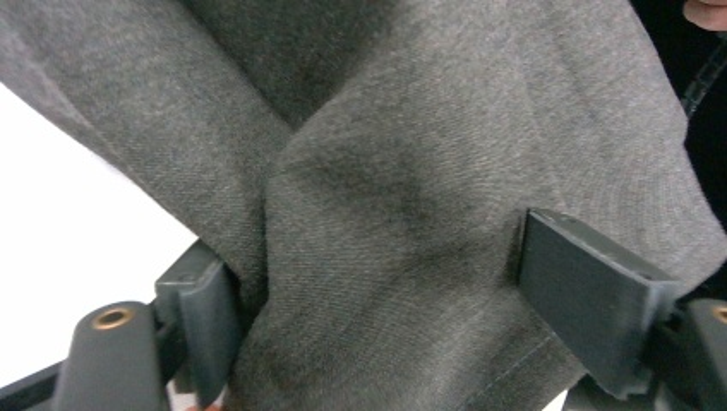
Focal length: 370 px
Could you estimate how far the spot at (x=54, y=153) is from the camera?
I'd estimate 10.2 cm.
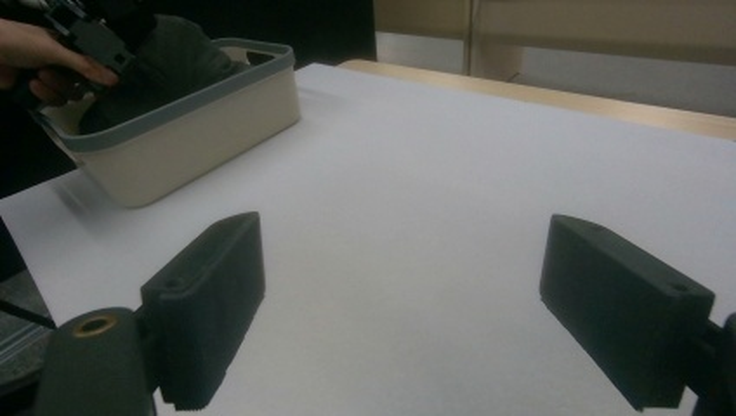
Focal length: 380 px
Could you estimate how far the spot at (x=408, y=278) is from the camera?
I'd estimate 27.9 cm.
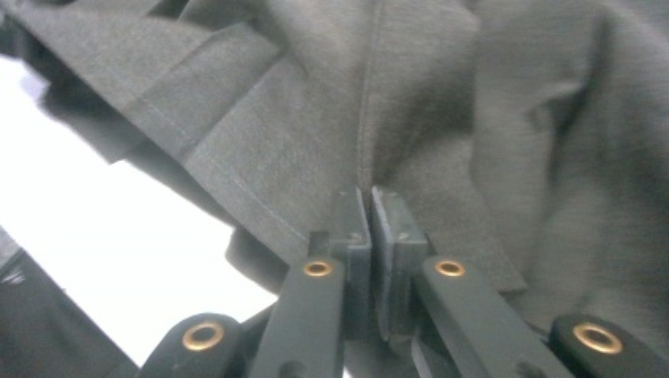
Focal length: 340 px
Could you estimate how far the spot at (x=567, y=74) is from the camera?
I'd estimate 16.0 cm.
